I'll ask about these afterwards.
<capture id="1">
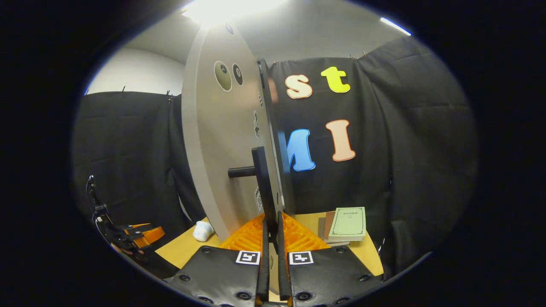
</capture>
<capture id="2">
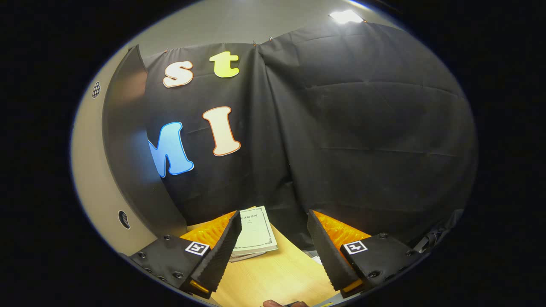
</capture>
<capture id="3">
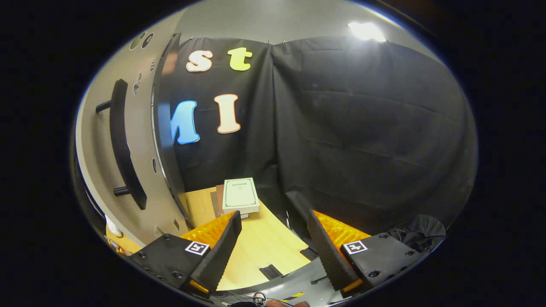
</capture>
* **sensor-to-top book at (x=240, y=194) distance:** 24.5 inches.
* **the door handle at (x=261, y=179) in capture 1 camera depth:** 4.2 inches.
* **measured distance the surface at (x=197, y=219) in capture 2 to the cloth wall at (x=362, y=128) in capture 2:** 41.9 inches.
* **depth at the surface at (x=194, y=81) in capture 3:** 24.7 inches.
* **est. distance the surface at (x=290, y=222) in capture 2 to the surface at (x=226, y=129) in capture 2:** 34.9 inches.
